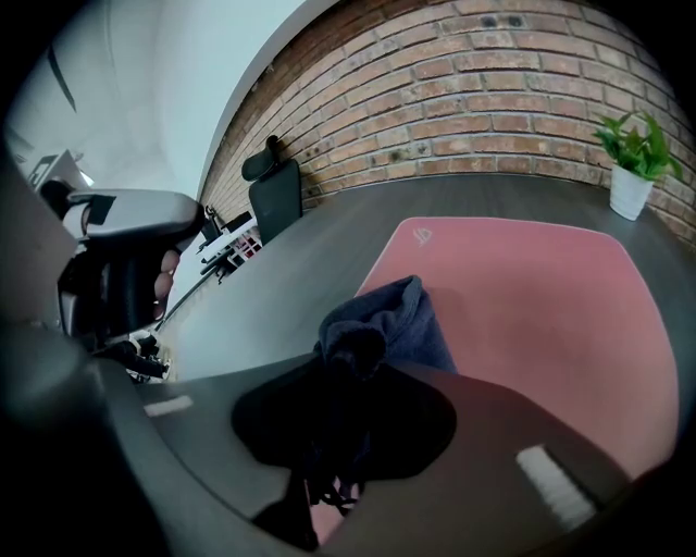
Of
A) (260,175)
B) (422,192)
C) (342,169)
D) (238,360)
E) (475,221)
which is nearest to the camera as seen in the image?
(238,360)

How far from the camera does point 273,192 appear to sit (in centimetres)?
77.1

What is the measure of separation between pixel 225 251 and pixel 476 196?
121.6cm

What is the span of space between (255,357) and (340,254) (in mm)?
207

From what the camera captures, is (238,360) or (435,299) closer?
(435,299)

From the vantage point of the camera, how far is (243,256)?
3.611 feet

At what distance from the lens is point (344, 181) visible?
0.68 meters

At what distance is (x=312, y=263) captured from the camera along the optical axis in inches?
11.70

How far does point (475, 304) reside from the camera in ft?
0.44

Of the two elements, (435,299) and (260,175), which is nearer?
(435,299)

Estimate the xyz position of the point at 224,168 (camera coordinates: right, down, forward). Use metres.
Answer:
(-1.150, -0.969, 1.154)

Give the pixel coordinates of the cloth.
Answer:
[390,321]

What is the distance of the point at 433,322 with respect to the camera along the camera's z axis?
132mm

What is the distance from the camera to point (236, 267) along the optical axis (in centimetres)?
94.1

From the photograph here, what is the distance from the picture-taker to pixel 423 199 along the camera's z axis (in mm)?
345

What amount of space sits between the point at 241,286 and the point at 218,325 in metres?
0.11

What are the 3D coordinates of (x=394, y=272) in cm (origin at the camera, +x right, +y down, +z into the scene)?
(5.9, 0.0, 20.5)

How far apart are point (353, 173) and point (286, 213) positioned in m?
0.38
